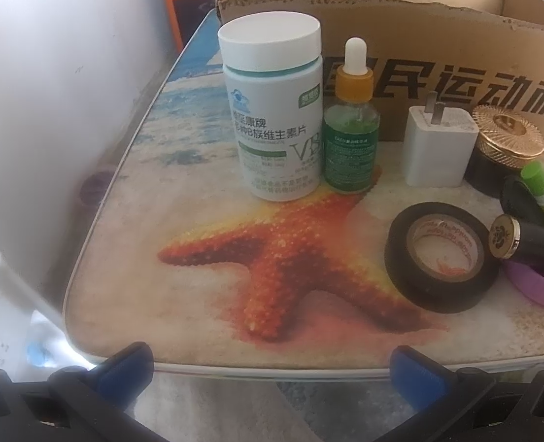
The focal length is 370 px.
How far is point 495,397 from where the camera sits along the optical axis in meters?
0.070

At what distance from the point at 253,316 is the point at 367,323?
0.056m

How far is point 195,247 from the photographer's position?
8.30 inches

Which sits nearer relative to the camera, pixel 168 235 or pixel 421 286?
pixel 421 286

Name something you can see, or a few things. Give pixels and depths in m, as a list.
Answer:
- white bottle (272,109): 0.175 m

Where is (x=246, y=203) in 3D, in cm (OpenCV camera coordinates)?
(-1.6, -1.1, 23.1)

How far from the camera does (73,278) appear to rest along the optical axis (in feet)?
0.673

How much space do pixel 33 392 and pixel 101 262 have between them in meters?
0.149

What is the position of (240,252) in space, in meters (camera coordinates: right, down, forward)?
(-0.017, 0.017, 0.206)

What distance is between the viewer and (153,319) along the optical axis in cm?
18.3

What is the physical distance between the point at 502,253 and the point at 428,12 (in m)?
0.141

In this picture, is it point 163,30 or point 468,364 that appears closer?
point 468,364

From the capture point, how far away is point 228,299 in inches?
7.35

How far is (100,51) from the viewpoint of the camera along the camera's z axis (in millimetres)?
971

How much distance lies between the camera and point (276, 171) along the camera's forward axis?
206 millimetres

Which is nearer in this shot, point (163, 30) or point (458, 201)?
point (458, 201)

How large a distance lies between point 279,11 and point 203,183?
0.123m

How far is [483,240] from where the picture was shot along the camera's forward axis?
0.579 feet
